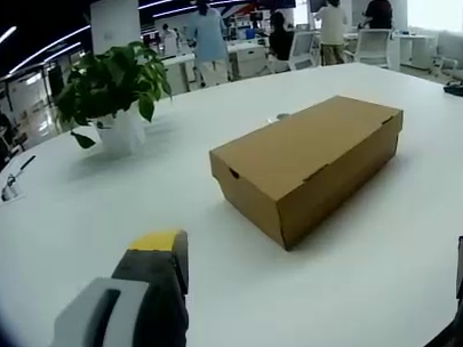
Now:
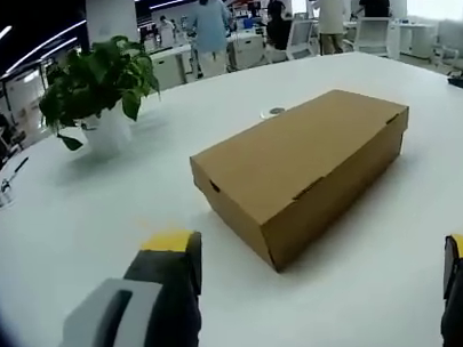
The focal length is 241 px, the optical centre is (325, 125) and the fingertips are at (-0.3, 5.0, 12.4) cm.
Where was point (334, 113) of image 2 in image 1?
[336, 116]
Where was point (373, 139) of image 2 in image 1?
[370, 137]
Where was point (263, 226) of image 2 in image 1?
[278, 202]
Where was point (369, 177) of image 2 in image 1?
[367, 172]
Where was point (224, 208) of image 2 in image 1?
[239, 195]
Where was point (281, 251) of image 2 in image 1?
[291, 231]
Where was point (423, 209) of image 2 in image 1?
[416, 201]
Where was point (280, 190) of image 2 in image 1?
[291, 175]
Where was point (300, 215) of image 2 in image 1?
[307, 199]
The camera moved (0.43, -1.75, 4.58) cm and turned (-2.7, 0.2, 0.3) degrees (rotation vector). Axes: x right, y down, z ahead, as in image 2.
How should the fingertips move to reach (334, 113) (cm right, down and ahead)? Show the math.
In image 1: (336, 116)
Lens distortion: small
Corrected for the turn = (336, 116) rotated by (2.7, -0.2, -0.3) degrees = (335, 105)
Shift in y = 105 - 113 = -8 px, too small to triangulate
Depth: about 36.6 cm
Right of the camera = (x - centre x) * depth / focal length = (334 - 325) * 36.6 / 241 = 1.4 cm
Down from the camera = (y - centre y) * depth / focal length = (113 - 125) * 36.6 / 241 = -1.8 cm
From the fingertips = (right, down, depth) - fingertips = (1.4, -1.8, 36.6) - (-0.3, 5.0, 12.4) = (1.7, -6.8, 24.2) cm
Between the fingers? no
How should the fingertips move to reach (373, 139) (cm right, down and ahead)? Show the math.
In image 1: (370, 137)
Lens distortion: small
Corrected for the turn = (370, 137) rotated by (2.7, -0.2, -0.3) degrees = (369, 125)
Shift in y = 125 - 139 = -14 px
Pixels from centre = 125 - 125 = 0 px
Depth = (focal length * move down - pixels from centre * move ahead) / shift = (241 * (-1.75) - 0 * 4.58) / (-14) = (-421.75 - 0) / (-14) = -421.75 / (-14) = 30.1 cm
Right of the camera = (x - centre x) * depth / focal length = (373 - 325) * 30.1 / 241 = 6.0 cm
Down from the camera = (y - centre y) * depth / focal length = (139 - 125) * 30.1 / 241 = 1.7 cm
From the fingertips = (right, down, depth) - fingertips = (6.0, 1.7, 30.1) - (-0.3, 5.0, 12.4) = (6.3, -3.3, 17.7) cm
Between the fingers? no
